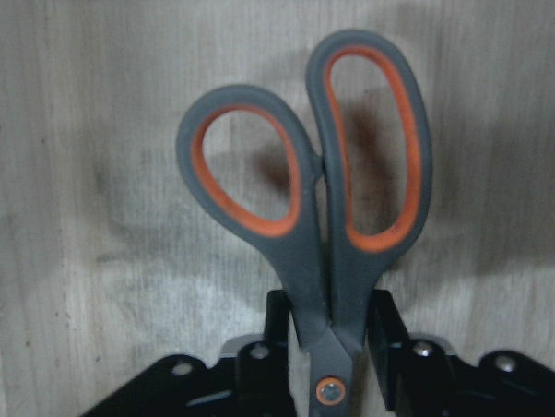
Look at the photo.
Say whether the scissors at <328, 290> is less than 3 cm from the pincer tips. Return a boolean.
True
